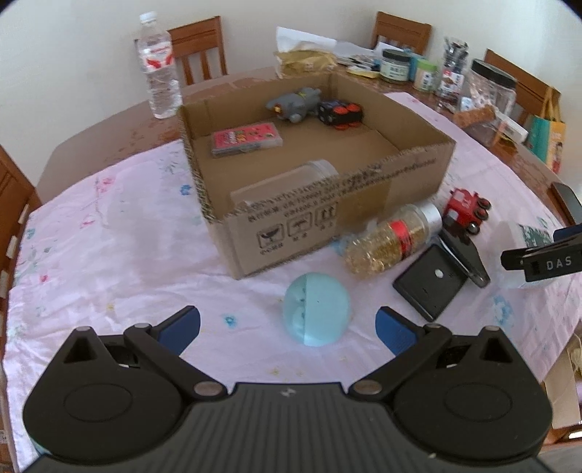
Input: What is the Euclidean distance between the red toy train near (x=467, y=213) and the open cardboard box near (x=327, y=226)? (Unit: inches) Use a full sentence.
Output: The vector from the red toy train near (x=467, y=213) to the open cardboard box near (x=327, y=226) has a length of 5.9 in.
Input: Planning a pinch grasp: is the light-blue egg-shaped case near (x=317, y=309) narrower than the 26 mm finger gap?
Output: nope
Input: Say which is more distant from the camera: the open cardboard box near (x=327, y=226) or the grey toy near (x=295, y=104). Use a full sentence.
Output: In terms of distance to the camera, between the open cardboard box near (x=327, y=226) and the grey toy near (x=295, y=104) the larger belongs to the grey toy.
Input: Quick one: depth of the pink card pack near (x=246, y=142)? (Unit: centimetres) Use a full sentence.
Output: The camera is separated from the pink card pack near (x=246, y=142) by 31.3 cm.
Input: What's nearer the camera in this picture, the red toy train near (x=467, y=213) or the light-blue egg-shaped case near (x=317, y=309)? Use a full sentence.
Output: Of the red toy train near (x=467, y=213) and the light-blue egg-shaped case near (x=317, y=309), the one in front from the camera's view is the light-blue egg-shaped case.
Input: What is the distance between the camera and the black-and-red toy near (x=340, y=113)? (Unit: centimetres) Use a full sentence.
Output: The black-and-red toy near (x=340, y=113) lies at roughly 32.6 cm from the camera.
